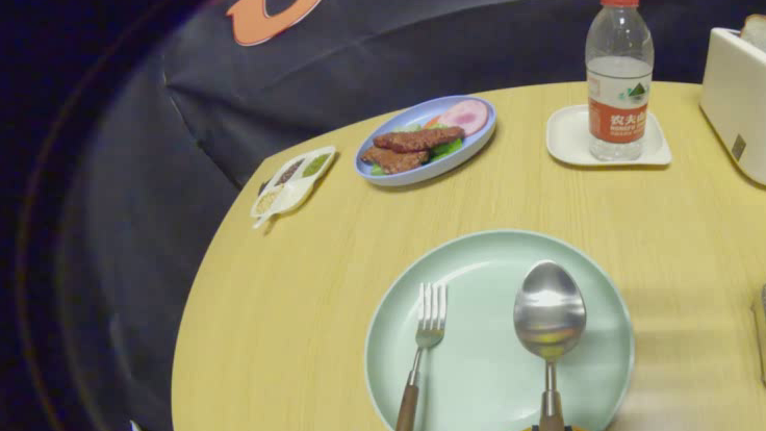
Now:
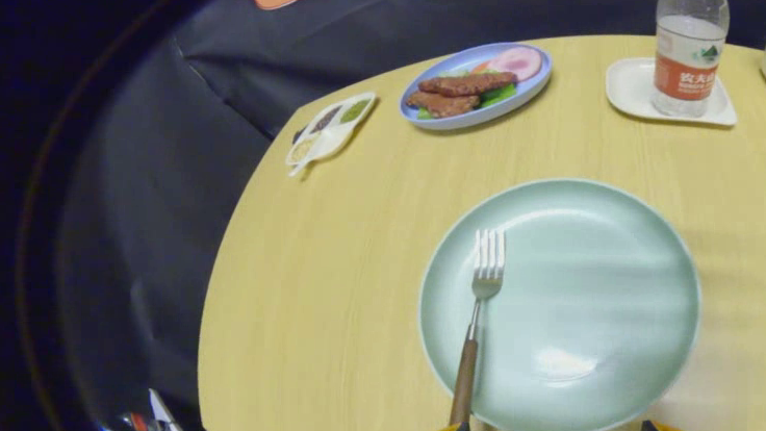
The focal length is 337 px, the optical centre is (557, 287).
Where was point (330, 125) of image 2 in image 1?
[292, 178]
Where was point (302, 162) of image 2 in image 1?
[265, 215]
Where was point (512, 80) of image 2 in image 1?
[459, 135]
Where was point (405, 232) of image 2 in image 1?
[357, 284]
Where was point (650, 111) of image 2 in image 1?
[587, 158]
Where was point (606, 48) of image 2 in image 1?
[550, 97]
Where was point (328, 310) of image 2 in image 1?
[288, 357]
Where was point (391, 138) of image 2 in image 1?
[347, 194]
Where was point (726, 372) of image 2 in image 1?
[671, 406]
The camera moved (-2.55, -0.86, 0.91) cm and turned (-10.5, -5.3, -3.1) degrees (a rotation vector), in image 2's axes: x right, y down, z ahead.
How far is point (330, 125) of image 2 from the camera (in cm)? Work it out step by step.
Match in image 1: (292, 178)
Lens distortion: too large to triangulate
Depth by eye ≈ 37.8 cm
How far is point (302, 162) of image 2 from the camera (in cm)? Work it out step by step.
Match in image 1: (265, 215)
Lens distortion: too large to triangulate
Depth by eye ≈ 35.9 cm
